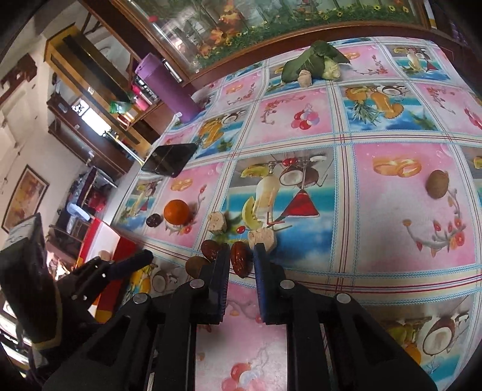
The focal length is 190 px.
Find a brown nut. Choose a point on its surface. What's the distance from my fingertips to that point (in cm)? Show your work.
Where the fingertips would meet: pixel (241, 251), depth ≈ 12.9 cm
Brown nut: pixel (210, 247), depth ≈ 16.9 cm
Forward = object depth - fingertip depth = 16.9 - 12.9 = 4.0 cm
Right of the fingertips ≈ -2.9 cm
Down from the fingertips ≈ 0.7 cm
Distance = sqrt(forward^2 + right^2 + down^2) = sqrt(4.0^2 + (-2.9)^2 + 0.7^2) = 5.0 cm
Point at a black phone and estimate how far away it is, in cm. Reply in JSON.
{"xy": [168, 160], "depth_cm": 34.5}
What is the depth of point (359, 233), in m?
0.12
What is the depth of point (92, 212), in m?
3.01
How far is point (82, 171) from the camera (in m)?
3.68
